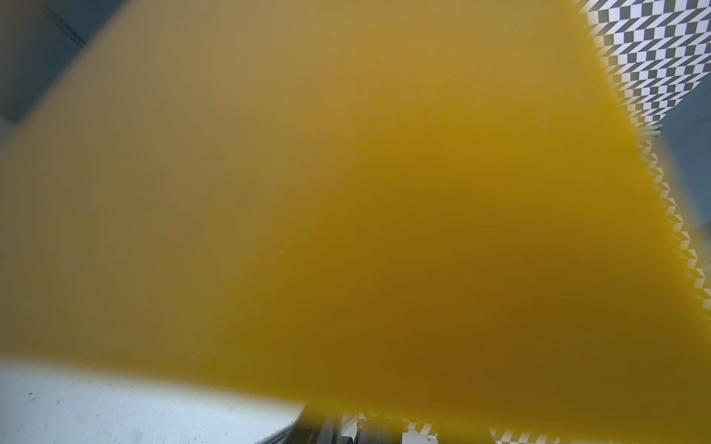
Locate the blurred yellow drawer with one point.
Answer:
[346, 191]

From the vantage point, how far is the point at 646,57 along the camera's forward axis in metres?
0.520

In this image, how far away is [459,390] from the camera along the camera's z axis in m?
0.095

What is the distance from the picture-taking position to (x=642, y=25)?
0.467 meters

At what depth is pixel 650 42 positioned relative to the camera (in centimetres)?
49.6

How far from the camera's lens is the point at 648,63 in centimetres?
52.9

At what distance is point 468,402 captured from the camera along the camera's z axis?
9.4cm

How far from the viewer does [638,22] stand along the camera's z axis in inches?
18.27

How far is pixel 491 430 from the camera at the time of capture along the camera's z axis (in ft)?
0.293
